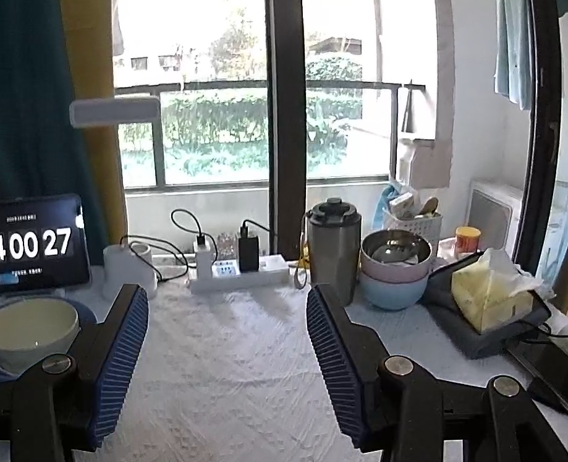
Q: So is the surface at (434,65) further from the camera than 510 centimetres, would you say? Write 1 for yes and 0 for no.
A: 0
Q: Estimate, in the real 3D scene, the distance from the steel tumbler seen at (332,248) to the tablet clock seen at (26,245). [centimetres] Reply in plain English.
A: It comes to 54.1 centimetres.
Q: Can you tell how far the tablet clock seen at (26,245) is from the camera in centimetres? Reply in plain English.
A: Depth: 58.2 centimetres.
Q: Does the camera see the steel tumbler seen at (332,248) at a greater distance than the tissue box seen at (489,294)? Write 1 for yes and 0 for no.
A: 1
Q: Which of the surface at (364,29) and the surface at (453,250) is the camera farther from? Reply in plain English.
A: The surface at (364,29), I'd say.
Q: Which of these is closer to the viewer: the surface at (51,294) or the surface at (395,161)? Reply in plain English.
A: The surface at (51,294) is in front.
